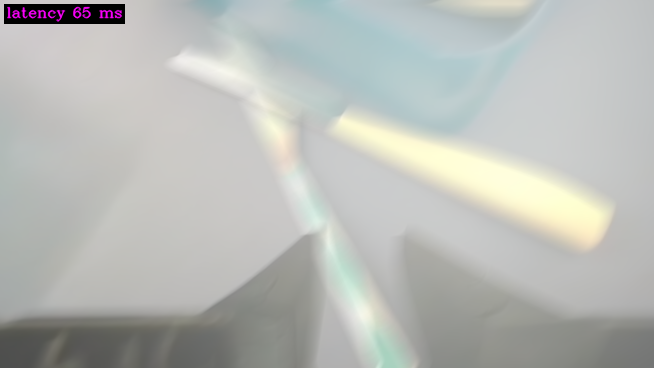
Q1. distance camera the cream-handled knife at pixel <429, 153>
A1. 128 mm

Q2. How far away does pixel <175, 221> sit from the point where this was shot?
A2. 161 mm

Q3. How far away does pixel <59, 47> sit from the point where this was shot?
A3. 213 mm

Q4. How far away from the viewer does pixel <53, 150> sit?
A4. 190 mm

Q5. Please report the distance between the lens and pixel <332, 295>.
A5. 136 mm

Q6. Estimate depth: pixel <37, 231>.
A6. 176 mm

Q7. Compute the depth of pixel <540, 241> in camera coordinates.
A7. 125 mm

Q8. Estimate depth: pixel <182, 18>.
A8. 197 mm

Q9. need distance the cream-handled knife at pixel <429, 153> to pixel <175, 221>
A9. 122 mm

